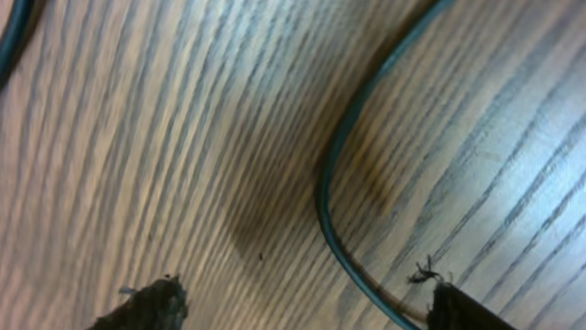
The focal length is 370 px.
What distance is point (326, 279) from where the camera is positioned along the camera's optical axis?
131mm

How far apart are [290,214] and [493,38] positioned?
7.9 cm

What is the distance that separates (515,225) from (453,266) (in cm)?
2.3

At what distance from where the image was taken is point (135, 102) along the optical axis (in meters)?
0.12

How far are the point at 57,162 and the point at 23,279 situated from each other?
62mm

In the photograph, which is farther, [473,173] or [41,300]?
[41,300]

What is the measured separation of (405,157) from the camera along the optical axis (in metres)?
0.11

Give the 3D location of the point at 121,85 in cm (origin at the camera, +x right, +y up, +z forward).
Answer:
(-5.3, 2.5, 11.7)

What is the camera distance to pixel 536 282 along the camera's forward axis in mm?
117

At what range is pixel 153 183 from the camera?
0.423 feet

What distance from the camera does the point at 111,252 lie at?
5.66 inches

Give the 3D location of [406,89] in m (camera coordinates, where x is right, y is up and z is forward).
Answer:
(0.032, 0.021, 0.102)

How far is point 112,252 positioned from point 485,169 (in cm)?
13.4

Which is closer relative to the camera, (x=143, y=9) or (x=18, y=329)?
(x=143, y=9)

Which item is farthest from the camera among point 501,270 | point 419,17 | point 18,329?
point 18,329

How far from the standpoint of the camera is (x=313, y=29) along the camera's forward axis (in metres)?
0.10

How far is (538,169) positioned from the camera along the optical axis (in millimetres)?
103

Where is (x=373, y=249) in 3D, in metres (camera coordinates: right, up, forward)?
(0.027, -0.028, 0.123)

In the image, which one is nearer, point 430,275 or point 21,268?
point 430,275

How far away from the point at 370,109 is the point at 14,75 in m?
0.11

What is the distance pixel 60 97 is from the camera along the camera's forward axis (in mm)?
123

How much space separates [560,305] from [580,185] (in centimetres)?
4.4

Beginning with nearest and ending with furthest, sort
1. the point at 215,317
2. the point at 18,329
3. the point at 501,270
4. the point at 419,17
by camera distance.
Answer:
the point at 419,17
the point at 501,270
the point at 215,317
the point at 18,329
